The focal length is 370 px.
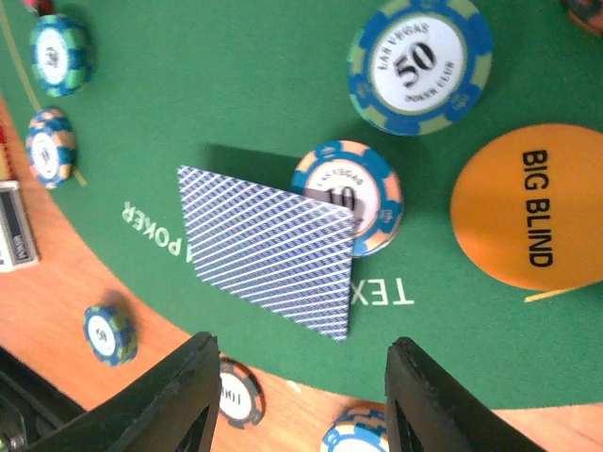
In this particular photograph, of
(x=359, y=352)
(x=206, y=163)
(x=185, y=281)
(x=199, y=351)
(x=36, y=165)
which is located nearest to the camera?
(x=199, y=351)

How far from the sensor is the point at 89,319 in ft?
0.77

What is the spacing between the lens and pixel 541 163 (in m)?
0.10

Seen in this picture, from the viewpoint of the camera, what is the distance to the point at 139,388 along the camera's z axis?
0.204 feet

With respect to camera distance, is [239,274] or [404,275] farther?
[239,274]

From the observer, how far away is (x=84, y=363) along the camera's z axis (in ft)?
0.91

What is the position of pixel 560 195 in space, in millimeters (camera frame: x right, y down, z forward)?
(73, -8, 103)

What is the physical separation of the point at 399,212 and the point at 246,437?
159 mm

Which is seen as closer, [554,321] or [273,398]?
[554,321]

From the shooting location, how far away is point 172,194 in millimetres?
188

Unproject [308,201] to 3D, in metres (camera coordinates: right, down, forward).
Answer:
(0.002, -0.009, 0.131)

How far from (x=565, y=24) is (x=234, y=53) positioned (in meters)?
0.12

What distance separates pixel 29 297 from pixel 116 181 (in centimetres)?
17.2

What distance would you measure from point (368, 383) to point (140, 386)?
0.11 metres

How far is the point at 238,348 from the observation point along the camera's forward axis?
187 millimetres

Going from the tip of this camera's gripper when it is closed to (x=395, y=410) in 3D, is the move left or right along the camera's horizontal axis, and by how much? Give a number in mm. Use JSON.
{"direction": "right", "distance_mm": 21}

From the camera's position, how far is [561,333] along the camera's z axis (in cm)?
11.4

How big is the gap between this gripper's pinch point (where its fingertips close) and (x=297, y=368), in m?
0.08

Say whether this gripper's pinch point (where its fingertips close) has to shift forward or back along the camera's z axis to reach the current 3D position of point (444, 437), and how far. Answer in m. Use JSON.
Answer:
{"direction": "back", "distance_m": 0.037}

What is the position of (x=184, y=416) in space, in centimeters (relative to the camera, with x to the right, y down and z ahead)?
(-2.4, 3.8, 7.3)

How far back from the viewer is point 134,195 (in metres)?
0.20

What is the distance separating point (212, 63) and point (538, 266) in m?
0.15

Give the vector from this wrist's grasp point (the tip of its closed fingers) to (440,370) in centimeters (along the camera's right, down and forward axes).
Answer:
(2.6, -0.5, -2.3)

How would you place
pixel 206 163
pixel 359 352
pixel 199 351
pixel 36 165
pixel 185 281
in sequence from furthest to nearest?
pixel 36 165 → pixel 185 281 → pixel 206 163 → pixel 359 352 → pixel 199 351

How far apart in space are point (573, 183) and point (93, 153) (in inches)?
9.03

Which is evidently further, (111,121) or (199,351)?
(111,121)

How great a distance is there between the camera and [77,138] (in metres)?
0.22
